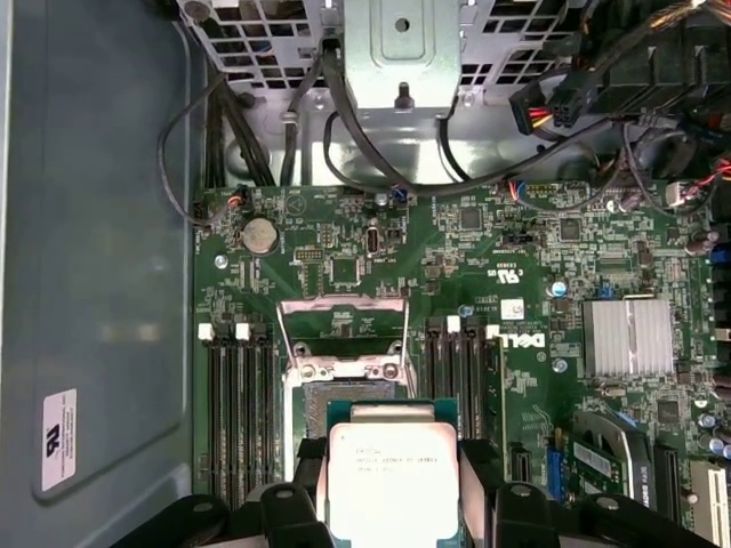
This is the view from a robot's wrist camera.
[request] For a two-finger grasp, how wide is the finned silver heatsink at pixel (628, 333)?
[reply] 46 mm
[request] Say the depth of the finned silver heatsink at pixel (628, 333).
[reply] 250 mm
[request] What's the depth to the motherboard?
[reply] 259 mm
